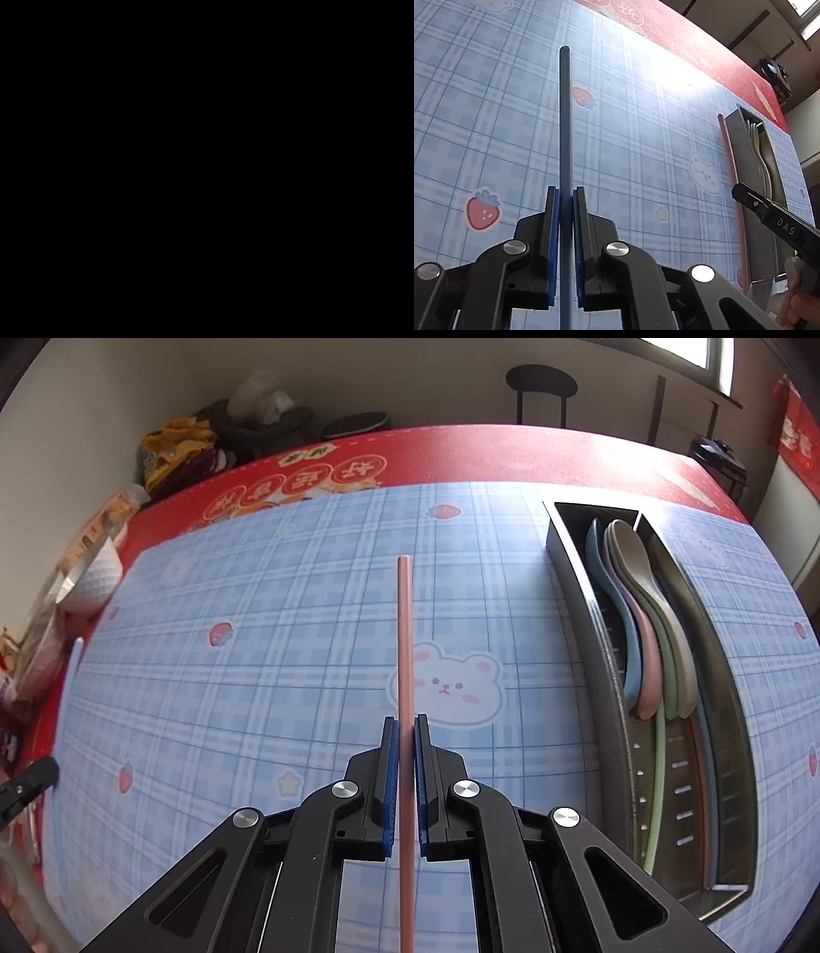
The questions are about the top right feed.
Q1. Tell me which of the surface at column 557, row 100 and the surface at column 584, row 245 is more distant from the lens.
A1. surface at column 557, row 100

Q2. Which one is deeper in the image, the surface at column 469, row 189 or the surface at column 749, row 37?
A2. surface at column 749, row 37

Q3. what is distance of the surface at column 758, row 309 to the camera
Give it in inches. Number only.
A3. 2.5

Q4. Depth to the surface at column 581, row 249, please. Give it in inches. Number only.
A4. 3.5

